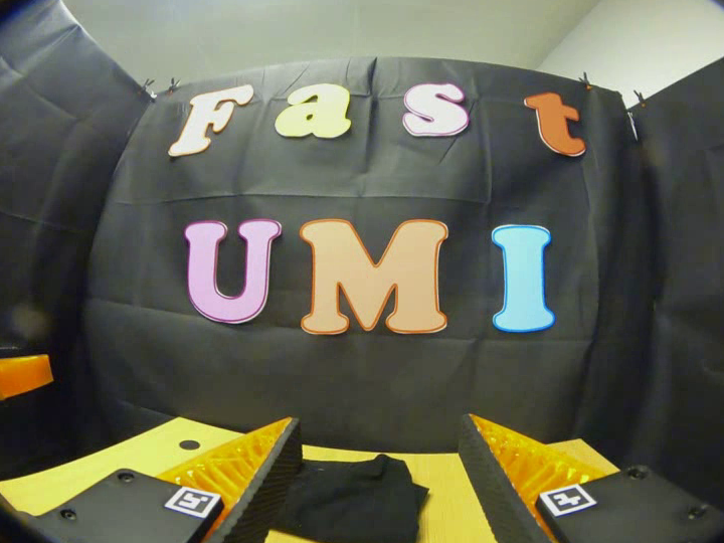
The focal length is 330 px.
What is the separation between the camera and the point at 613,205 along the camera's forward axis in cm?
75.7

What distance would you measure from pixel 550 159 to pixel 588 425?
0.879 metres

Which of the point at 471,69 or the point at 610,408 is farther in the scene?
the point at 471,69

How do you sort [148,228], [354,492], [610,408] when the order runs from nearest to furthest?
[354,492] < [610,408] < [148,228]

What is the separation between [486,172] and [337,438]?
0.891 meters

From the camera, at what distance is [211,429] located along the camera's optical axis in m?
0.740

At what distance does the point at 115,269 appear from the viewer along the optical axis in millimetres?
888

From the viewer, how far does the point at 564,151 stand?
0.821m

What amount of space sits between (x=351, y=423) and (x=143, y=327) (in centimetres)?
69.2

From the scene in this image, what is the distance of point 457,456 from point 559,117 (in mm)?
1189

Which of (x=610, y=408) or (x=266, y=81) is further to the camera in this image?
(x=266, y=81)

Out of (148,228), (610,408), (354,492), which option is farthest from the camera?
(148,228)

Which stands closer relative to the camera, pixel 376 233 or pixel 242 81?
pixel 376 233

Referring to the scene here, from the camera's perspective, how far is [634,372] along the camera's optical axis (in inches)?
26.46

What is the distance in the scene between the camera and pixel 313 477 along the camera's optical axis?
0.547m

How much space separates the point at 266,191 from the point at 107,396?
37.55 inches

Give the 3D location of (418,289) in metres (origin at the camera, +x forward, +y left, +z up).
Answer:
(0.790, -0.137, -0.046)

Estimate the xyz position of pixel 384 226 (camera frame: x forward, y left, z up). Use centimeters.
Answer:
(82.5, -5.7, 12.9)

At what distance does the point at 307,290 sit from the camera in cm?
81.3

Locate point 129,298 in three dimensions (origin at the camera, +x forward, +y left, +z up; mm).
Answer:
(859, 740, -74)

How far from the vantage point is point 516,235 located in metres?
0.788

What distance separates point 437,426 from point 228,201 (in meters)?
0.888

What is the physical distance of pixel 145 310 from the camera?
844 millimetres
